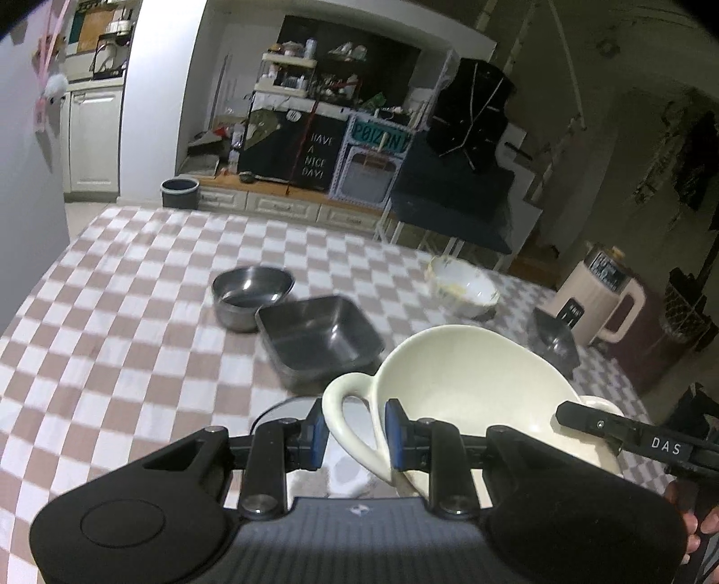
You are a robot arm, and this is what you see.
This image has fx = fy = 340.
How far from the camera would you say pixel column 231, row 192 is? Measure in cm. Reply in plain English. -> 187 centimeters from the camera.
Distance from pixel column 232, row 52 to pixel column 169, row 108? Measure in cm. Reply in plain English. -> That's roughly 63 centimeters.
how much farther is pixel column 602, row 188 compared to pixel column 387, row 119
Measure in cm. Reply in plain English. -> 43 centimeters behind.
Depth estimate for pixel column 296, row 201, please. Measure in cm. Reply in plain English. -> Somewhere near 200 centimeters.
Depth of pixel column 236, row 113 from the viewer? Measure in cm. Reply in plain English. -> 188 centimeters.
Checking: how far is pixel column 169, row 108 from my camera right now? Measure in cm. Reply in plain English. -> Its depth is about 140 centimeters.
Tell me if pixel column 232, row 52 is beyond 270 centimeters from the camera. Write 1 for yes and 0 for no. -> 0
